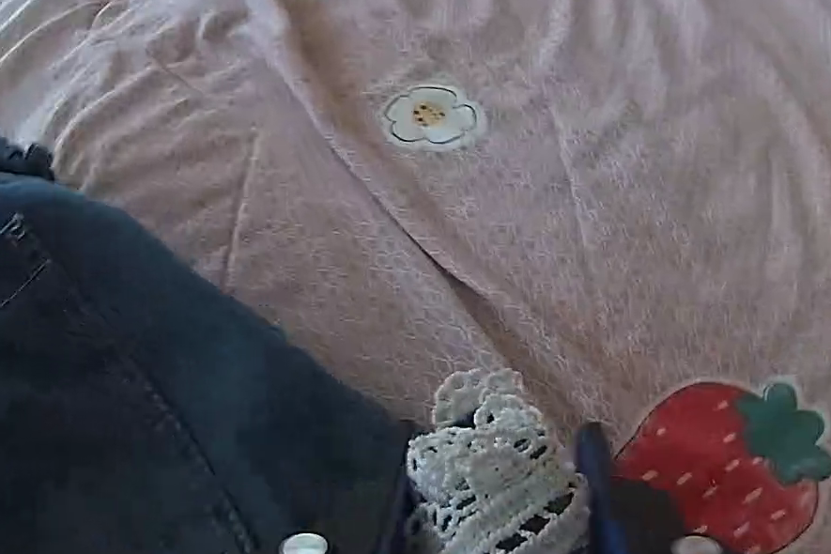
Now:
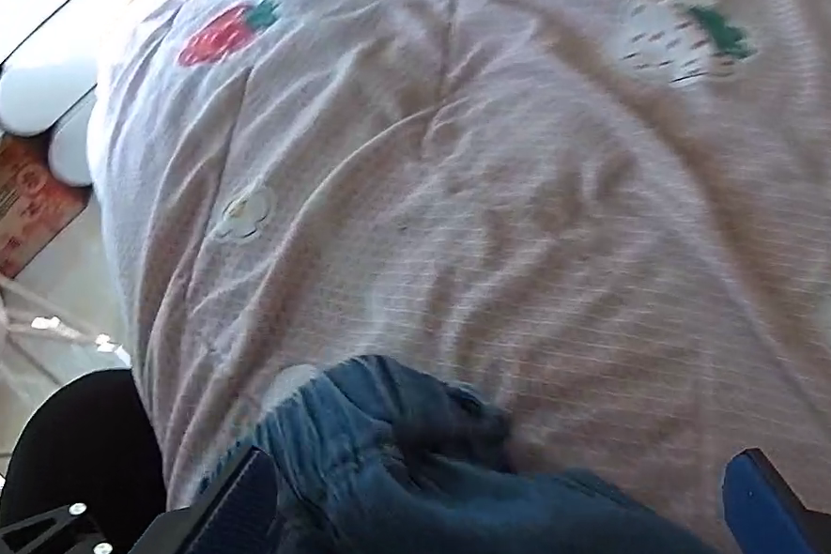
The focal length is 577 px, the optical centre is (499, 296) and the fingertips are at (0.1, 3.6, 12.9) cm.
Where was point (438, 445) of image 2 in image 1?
out of view
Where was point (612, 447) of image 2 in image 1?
[158, 216]
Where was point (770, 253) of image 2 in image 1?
[346, 68]
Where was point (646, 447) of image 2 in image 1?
[186, 214]
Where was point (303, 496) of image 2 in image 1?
out of view
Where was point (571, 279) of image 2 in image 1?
[161, 93]
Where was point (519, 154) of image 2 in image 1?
[157, 14]
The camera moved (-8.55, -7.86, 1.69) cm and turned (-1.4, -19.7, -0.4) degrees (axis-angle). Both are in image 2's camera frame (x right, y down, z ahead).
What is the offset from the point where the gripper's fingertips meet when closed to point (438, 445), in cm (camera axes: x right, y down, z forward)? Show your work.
In image 1: out of view, so can't triangulate
Depth ≈ 13.8 cm
Right of the camera = (x - centre x) × depth / focal length = (438 - 499) × 13.8 / 577 = -1.5 cm
Down from the camera = (y - centre y) × depth / focal length = (445 - 296) × 13.8 / 577 = 3.6 cm
Offset = (right, down, depth) - fingertips = (-1.5, 3.6, 13.8) - (0.1, 3.6, 12.9) = (-1.6, 0.0, 0.9) cm
Between the fingers? maybe
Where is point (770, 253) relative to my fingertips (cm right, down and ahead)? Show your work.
In image 1: (346, 68)
Lens distortion: too large to triangulate
Depth ≈ 19.4 cm
Right of the camera ≈ 9.9 cm
Down from the camera ≈ -1.6 cm
Offset = (right, down, depth) - fingertips = (9.9, -1.6, 19.4) - (0.1, 3.6, 12.9) = (9.8, -5.2, 6.5) cm
Between the fingers? no
